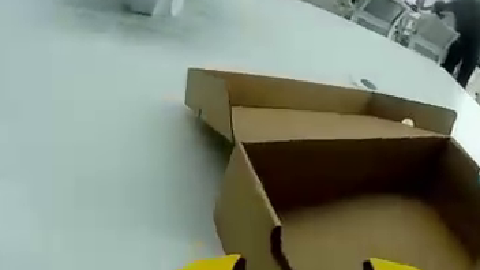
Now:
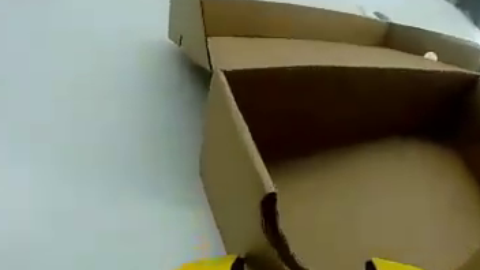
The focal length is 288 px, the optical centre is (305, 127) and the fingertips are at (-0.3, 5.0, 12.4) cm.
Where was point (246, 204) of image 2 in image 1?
[257, 238]
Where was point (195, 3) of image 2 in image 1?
[220, 88]
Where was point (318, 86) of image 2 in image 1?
[311, 153]
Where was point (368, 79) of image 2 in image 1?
[356, 147]
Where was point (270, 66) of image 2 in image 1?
[279, 139]
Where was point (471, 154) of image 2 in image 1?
[442, 205]
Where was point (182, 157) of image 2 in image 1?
[197, 206]
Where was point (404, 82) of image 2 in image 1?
[385, 148]
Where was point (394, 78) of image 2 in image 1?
[377, 145]
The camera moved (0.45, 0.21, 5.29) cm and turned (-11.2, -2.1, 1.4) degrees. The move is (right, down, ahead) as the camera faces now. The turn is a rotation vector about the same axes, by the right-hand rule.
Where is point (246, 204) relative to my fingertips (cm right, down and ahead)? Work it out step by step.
In image 1: (257, 238)
Lens distortion: small
Corrected for the turn = (257, 238) rotated by (11.2, 2.1, -1.4) degrees = (272, 178)
Shift in x = 272 - 246 = 26 px
Pixels from centre = 272 - 305 = -33 px
Depth = (focal length * move right - pixels from centre * move ahead) / shift = (288 * 0.45 - (-33) * 5.29) / 26 = (129.6 - (-174.57)) / 26 = 304.17 / 26 = 11.7 cm
Right of the camera = (x - centre x) * depth / focal length = (246 - 305) * 11.7 / 288 = -2.4 cm
Down from the camera = (y - centre y) * depth / focal length = (204 - 127) * 11.7 / 288 = 3.1 cm
From the fingertips = (right, down, depth) - fingertips = (-2.4, 3.1, 11.7) - (-0.3, 5.0, 12.4) = (-2.1, -1.9, -0.7) cm
If I closed now, would that point be between the fingertips? no
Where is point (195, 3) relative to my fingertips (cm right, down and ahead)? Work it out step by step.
In image 1: (220, 88)
Lens distortion: too large to triangulate
Depth ≈ 15.4 cm
Right of the camera ≈ -6.7 cm
Down from the camera ≈ -7.5 cm
From the fingertips = (right, down, depth) - fingertips = (-6.7, -7.5, 15.4) - (-0.3, 5.0, 12.4) = (-6.4, -12.5, 3.0) cm
If I closed now, would that point be between the fingertips? no
